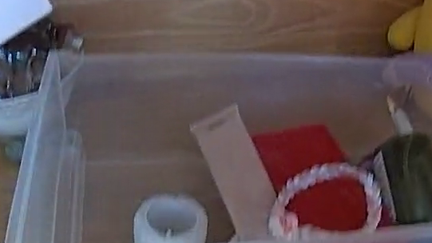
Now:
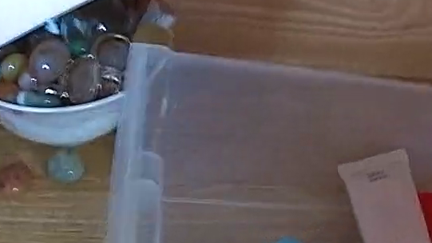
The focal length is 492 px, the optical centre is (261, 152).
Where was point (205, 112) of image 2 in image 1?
[102, 94]
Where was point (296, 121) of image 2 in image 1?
[165, 93]
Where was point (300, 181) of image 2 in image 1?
[182, 142]
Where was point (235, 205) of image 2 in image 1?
[135, 163]
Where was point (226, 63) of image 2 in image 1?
[109, 57]
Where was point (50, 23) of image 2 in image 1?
out of view
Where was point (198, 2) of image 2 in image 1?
[105, 32]
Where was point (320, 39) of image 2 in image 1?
[203, 48]
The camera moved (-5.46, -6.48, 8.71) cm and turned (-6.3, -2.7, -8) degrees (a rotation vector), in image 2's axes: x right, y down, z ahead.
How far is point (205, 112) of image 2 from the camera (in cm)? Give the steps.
Same point in image 1: (102, 94)
Lens distortion: too large to triangulate
Depth ≈ 21.0 cm
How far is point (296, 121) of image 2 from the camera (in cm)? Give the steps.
Same point in image 1: (165, 93)
Lens distortion: small
Without the rotation = (165, 93) rotated by (6.3, 2.7, 8) degrees = (200, 27)
Disparity in x = 200 - 296 = -96 px
Pixels from centre = 200 - 261 = -61 px
Depth = (focal length × move right - pixels from centre × move ahead) / disparity = (492 × (-5.46) - (-61) × 8.71) / (-96) = (-2686.32 - (-531.31)) / (-96) = -2155.01 / (-96) = 22.4 cm
